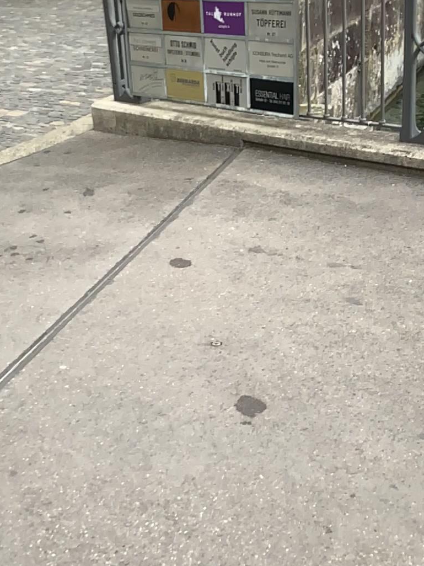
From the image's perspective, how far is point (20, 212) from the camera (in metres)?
4.33

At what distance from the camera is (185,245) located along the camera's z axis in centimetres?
372

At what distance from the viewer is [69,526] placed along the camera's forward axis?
6.85ft

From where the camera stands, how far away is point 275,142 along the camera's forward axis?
504cm

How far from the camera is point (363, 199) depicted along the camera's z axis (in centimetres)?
416

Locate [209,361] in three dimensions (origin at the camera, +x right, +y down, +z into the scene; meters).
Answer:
(-0.01, 0.25, 2.80)

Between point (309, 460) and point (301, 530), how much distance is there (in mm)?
279

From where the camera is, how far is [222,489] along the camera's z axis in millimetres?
2197

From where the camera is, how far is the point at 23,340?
9.81ft

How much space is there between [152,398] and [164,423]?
143mm

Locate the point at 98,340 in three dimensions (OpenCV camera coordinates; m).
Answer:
(-0.39, 0.20, 2.96)

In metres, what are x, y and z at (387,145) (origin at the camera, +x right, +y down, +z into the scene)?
(0.89, -0.69, 4.55)

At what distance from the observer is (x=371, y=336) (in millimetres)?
2884

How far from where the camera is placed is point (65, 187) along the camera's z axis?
4.63 metres
